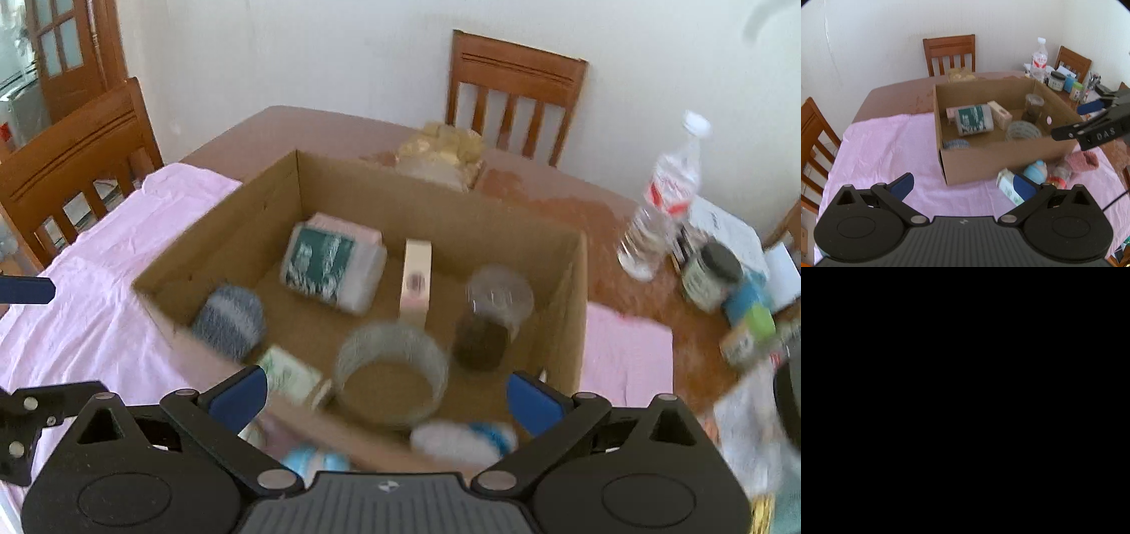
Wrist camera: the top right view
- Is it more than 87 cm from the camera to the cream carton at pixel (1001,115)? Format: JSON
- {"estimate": false}
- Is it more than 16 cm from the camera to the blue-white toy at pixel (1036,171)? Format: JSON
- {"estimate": true}
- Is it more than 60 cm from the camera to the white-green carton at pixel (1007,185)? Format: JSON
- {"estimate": false}
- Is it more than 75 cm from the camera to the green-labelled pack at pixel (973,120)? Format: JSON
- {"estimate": false}
